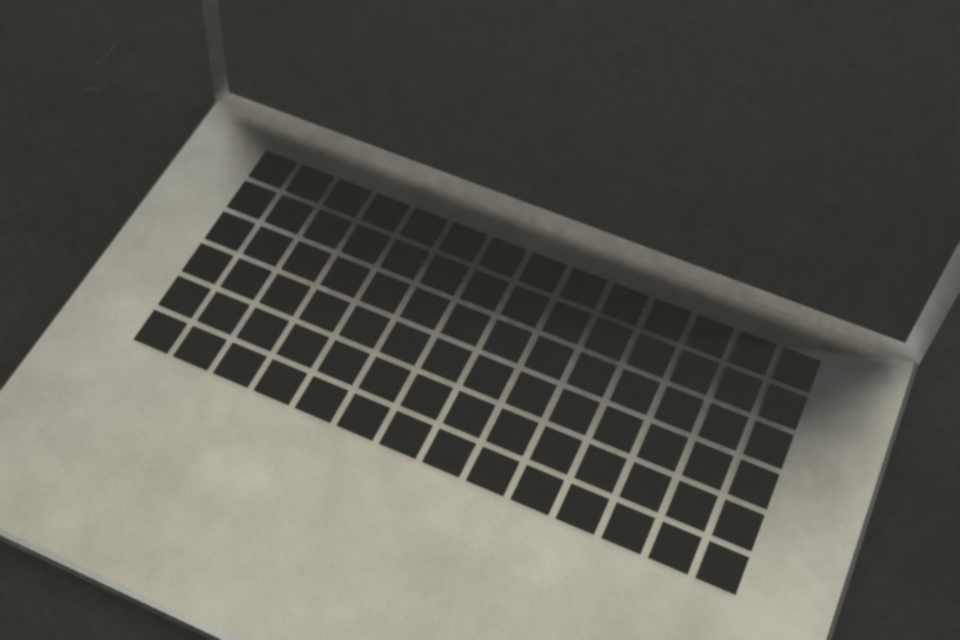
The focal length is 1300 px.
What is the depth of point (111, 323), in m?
0.54
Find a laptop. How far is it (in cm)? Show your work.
Location: (506, 323)
Endpoints: (51, 320), (943, 320)
Apparent span = 943 − 51 = 892 px
Physical span ≈ 36.6 cm
Distance from the camera = focal length × physical span / apparent span = 1300 × 36.6 / 892 = 53.3 cm
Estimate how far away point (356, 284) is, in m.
0.56
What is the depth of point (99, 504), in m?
0.50
